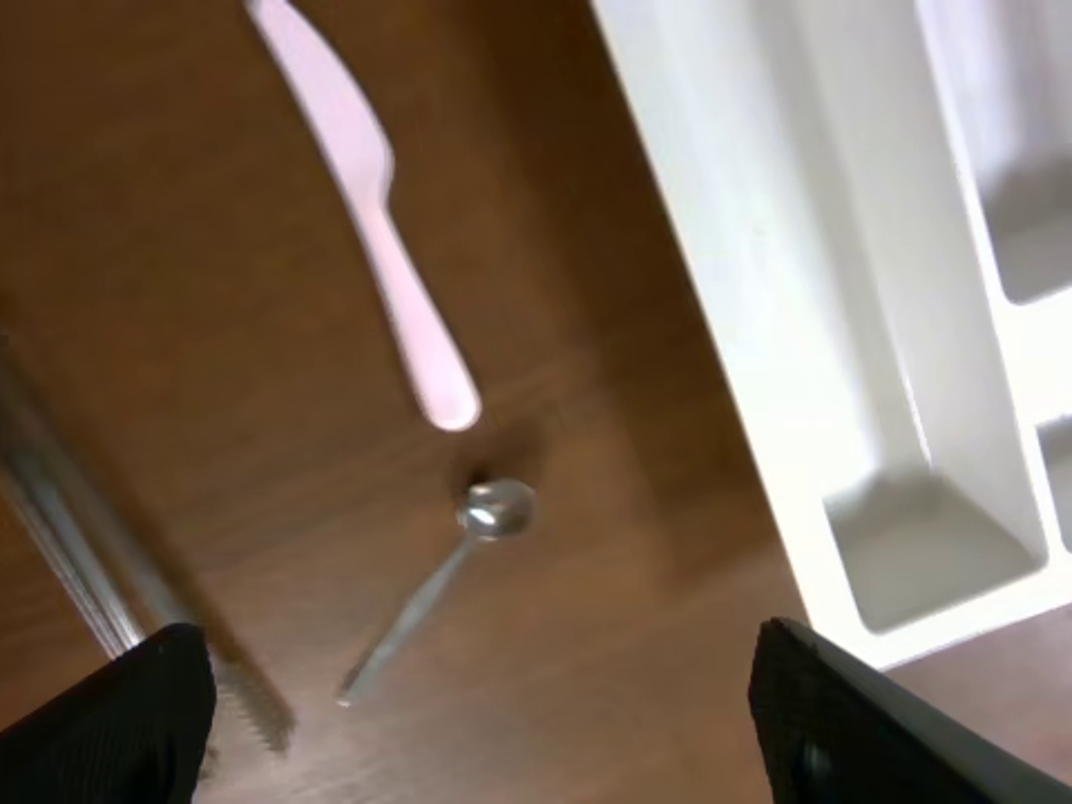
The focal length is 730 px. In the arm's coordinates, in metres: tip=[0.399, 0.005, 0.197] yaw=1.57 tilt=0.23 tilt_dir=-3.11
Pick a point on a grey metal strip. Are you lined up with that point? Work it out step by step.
Grey metal strip: pixel (61, 525)
Spot straight below the gripper: (490, 371)
Offset right in the picture ~ -0.184 m
Offset up in the picture ~ -0.069 m
Picture right, in the arm's axes = (cos(yaw), sin(yaw)) = (cos(1.57), sin(1.57)) = (0.001, 1.000)
Picture up, in the arm's axes = (-sin(yaw), cos(yaw)) = (-1.000, 0.001)
Move = offset right * picture right + offset up * picture up = -0.184 * (0.001, 1.000) + (-0.069) * (-1.000, 0.001) = (0.069, -0.184) m
New position = tip + move = (0.399, 0.005) + (0.069, -0.184) = (0.468, -0.179) m
Length of the move = sqrt(0.069**2 + (-0.184)**2) = 0.197 m
Lined up (within 0.02 m)? 0.197 >= 0.02, so no
